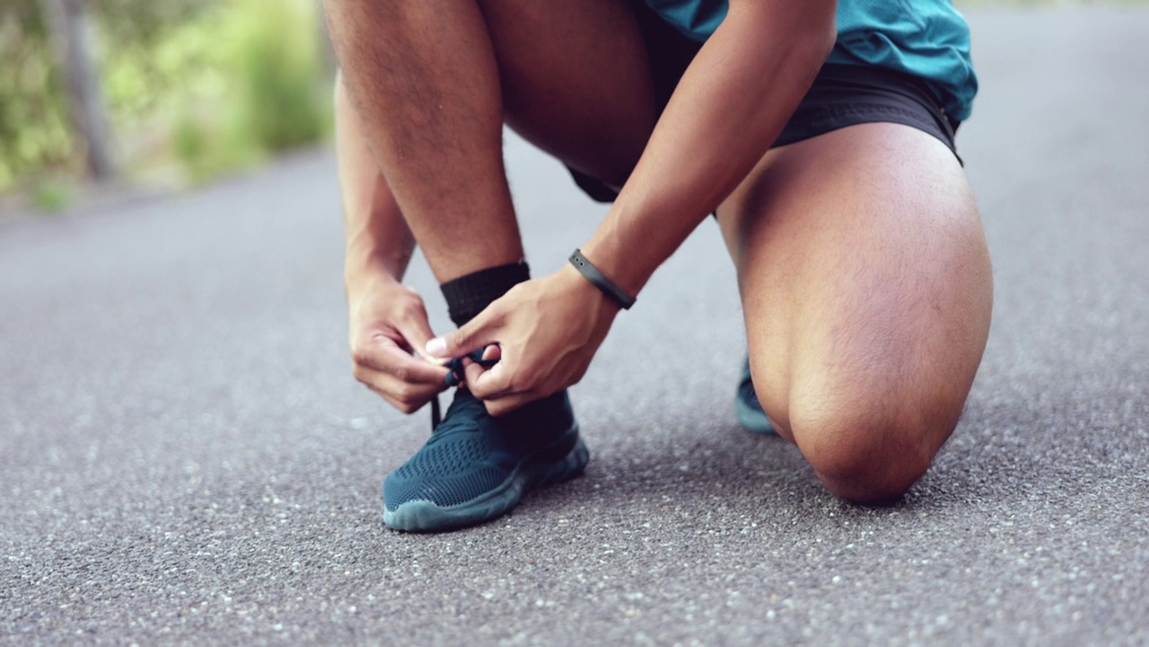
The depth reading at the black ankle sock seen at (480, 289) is 1.85 m.
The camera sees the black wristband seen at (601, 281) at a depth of 1.72 m.
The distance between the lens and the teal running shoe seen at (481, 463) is 1.83 m.
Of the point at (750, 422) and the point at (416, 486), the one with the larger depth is the point at (750, 422).
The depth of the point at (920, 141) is 1.86 m.
